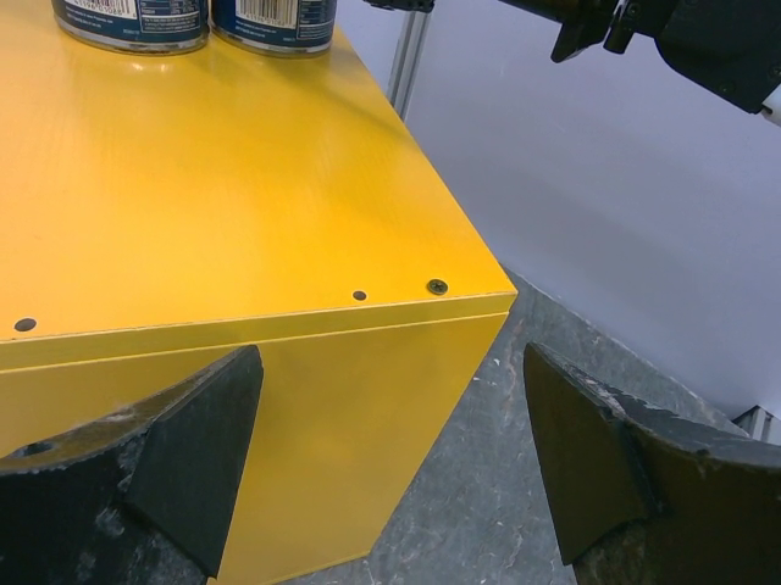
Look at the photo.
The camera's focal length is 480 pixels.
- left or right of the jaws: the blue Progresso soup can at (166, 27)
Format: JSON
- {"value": "left"}
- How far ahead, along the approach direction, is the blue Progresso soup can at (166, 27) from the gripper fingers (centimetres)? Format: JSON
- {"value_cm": 20.6}
